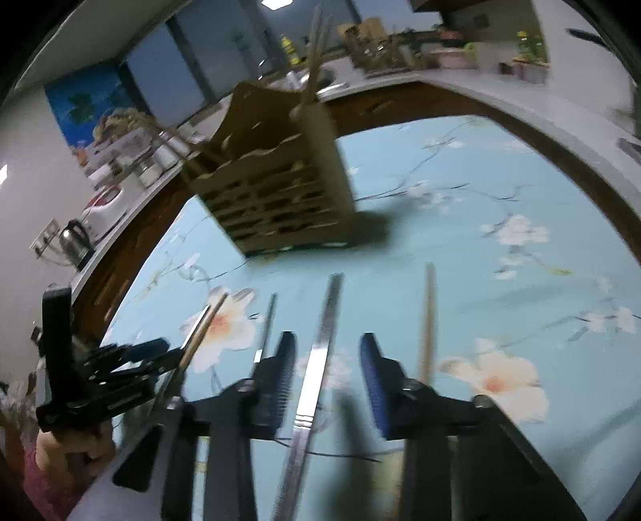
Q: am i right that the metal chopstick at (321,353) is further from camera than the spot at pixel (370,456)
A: yes
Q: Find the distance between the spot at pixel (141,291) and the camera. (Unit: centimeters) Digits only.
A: 36
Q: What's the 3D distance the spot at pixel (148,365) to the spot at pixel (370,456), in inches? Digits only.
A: 8
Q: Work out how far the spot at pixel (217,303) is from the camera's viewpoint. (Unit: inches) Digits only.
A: 10
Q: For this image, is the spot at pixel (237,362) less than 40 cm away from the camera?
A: yes
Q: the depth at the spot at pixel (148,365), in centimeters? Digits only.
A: 17
